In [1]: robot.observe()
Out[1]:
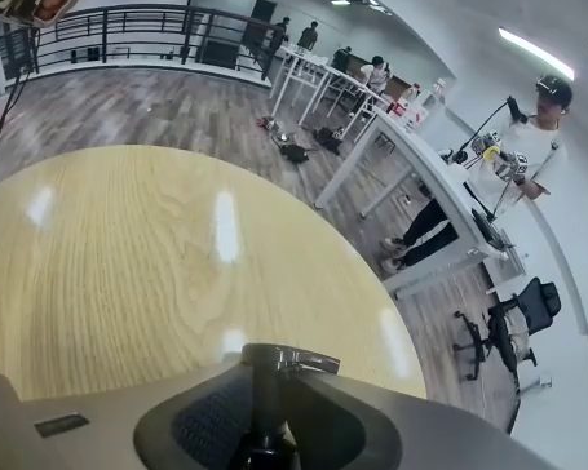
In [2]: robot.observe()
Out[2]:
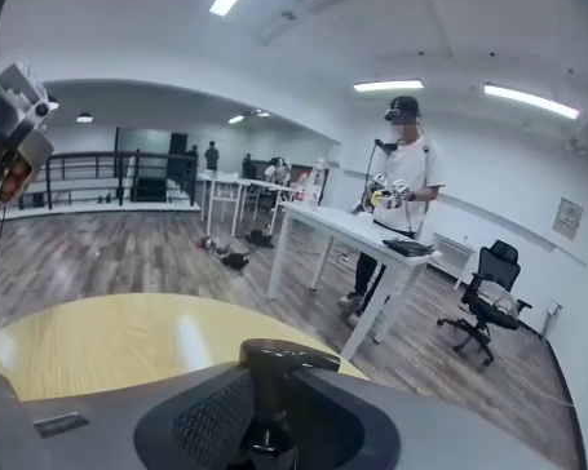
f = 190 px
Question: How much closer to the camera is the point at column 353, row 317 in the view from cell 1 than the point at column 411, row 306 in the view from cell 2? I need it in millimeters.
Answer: 1901 mm

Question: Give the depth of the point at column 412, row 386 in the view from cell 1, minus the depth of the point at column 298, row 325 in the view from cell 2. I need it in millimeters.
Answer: -1205 mm

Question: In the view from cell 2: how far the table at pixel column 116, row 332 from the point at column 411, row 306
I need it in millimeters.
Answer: 2620 mm

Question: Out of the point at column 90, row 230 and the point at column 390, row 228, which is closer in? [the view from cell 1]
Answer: the point at column 90, row 230

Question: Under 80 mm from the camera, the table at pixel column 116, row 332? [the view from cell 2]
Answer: no

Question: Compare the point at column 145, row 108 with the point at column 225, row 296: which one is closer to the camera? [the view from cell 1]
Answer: the point at column 225, row 296

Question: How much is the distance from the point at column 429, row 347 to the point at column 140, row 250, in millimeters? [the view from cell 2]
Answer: 3085 mm

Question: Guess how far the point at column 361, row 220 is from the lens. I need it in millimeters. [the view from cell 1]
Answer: 1818 mm

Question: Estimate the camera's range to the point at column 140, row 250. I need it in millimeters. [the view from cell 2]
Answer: 1793 mm

